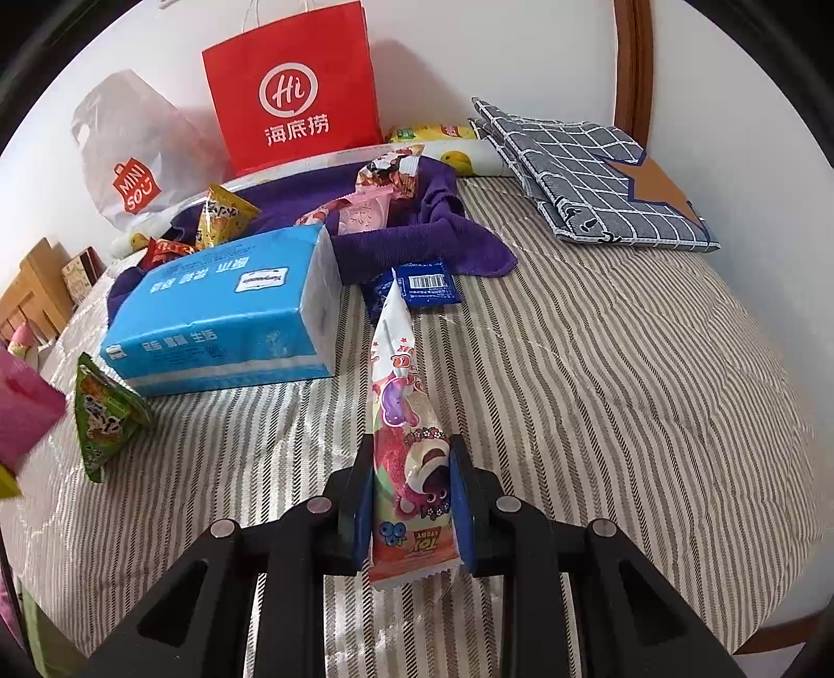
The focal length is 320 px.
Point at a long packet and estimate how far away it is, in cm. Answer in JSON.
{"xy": [412, 544], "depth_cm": 9.3}
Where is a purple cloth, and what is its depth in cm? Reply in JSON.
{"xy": [430, 227], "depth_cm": 20.1}
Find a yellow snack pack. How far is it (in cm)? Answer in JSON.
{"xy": [224, 217], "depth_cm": 26.6}
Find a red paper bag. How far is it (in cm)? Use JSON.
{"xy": [279, 123], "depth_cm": 32.1}
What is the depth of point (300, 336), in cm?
14.1
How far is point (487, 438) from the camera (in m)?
0.143
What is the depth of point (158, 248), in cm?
22.1
